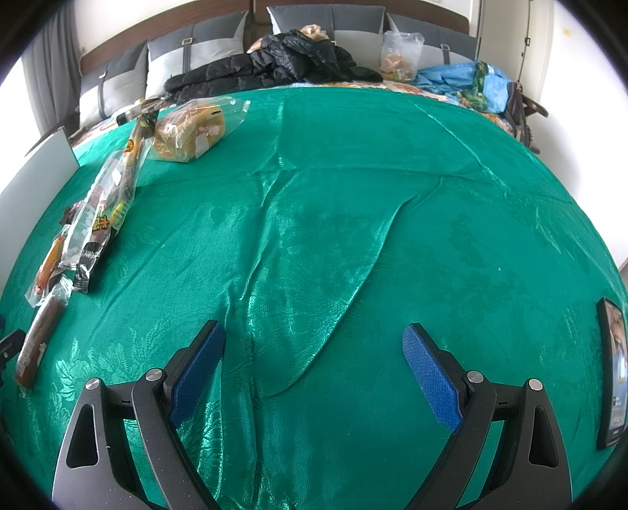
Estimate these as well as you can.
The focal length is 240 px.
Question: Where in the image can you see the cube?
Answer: No cube in view, so I can't say.

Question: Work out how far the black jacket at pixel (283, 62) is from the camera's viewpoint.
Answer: 64.1 centimeters

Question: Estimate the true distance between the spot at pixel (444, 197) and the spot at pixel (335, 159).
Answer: 10.4 centimeters

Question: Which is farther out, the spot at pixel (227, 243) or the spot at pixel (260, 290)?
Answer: the spot at pixel (227, 243)

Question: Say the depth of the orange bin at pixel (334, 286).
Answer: There isn't an orange bin in this view.

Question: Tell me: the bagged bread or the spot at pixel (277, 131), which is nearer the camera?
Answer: the bagged bread

